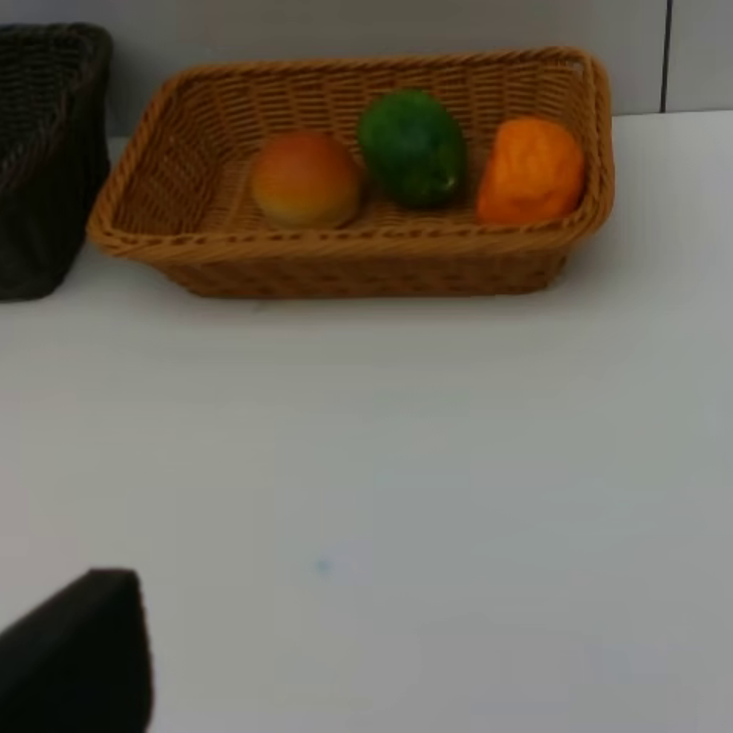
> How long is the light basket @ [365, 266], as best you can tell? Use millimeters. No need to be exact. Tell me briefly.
In real life, the light basket @ [365, 266] is about 303 millimetres long.
